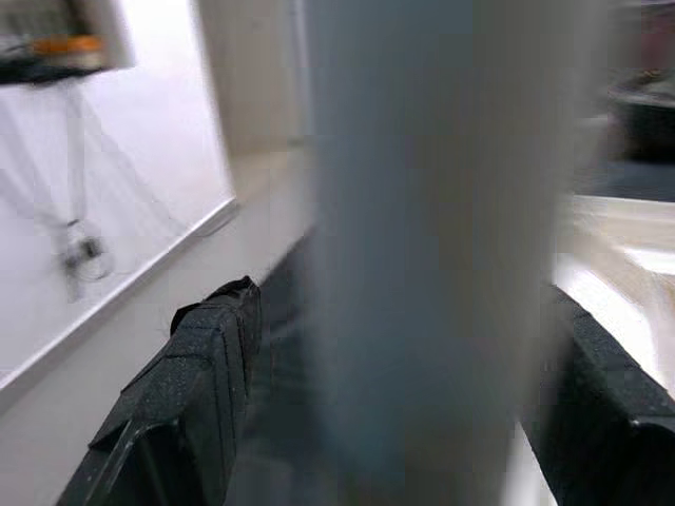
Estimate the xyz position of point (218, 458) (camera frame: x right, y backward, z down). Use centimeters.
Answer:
(-2.0, -7.2, 3.7)

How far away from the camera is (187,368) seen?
6.9 cm

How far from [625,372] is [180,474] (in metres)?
0.071

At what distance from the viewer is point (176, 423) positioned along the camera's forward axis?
61 millimetres

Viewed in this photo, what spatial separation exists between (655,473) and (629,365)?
0.016m

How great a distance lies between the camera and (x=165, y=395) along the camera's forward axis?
0.210 feet

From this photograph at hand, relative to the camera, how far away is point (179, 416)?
2.39 inches

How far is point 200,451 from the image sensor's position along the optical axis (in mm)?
67

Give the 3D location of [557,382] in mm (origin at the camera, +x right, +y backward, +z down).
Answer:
(39, -73, 24)

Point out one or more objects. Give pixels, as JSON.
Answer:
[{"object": "leg", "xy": [422, 233]}]

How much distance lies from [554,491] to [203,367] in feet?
0.215

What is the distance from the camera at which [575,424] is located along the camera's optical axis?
69mm

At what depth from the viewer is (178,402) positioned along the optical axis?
0.063 metres

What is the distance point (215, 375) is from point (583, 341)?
0.064 m

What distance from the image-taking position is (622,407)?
0.198 ft
